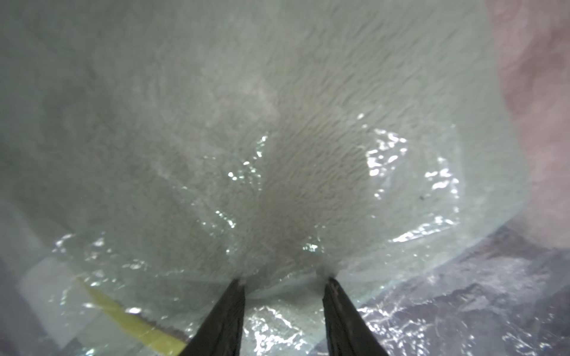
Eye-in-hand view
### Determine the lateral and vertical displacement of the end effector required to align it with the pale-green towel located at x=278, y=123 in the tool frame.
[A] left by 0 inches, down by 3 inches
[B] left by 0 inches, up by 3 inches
[B] left by 0 inches, up by 3 inches

